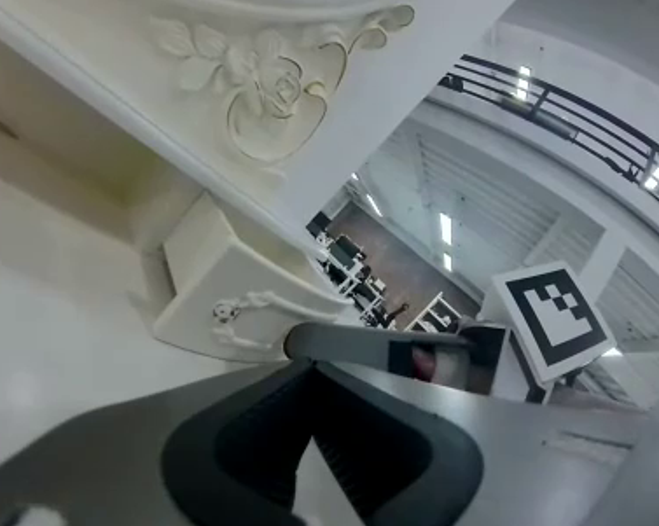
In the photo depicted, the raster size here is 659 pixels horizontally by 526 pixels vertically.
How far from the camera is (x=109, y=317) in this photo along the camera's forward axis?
115mm

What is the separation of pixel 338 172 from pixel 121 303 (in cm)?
41.1

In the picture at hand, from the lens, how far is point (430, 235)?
4.63 m

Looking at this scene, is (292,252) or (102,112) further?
(292,252)

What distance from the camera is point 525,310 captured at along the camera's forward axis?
132 millimetres

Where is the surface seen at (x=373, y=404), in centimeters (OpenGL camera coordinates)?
(1.4, -4.3, -7.6)

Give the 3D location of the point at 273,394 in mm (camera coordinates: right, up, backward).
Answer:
(-18, -43, -82)

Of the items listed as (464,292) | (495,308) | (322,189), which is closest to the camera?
(495,308)

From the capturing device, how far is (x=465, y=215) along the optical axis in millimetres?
3550

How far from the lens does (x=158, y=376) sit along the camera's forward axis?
11.7cm

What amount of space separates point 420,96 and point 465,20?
0.20 m

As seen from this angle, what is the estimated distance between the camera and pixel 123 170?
0.20m

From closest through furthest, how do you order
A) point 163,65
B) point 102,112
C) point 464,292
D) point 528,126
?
point 102,112
point 163,65
point 528,126
point 464,292

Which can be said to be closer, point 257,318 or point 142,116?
point 142,116

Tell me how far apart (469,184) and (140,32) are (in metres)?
3.45

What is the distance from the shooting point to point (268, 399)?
3.10 inches

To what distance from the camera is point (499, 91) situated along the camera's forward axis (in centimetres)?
227.3

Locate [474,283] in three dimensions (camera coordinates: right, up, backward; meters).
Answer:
(2.594, -0.407, -4.480)

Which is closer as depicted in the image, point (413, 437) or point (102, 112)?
point (413, 437)

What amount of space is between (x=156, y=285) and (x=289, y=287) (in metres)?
0.10

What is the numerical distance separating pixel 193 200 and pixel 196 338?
0.322ft

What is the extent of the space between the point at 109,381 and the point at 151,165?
191mm

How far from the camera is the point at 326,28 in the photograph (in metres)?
0.23
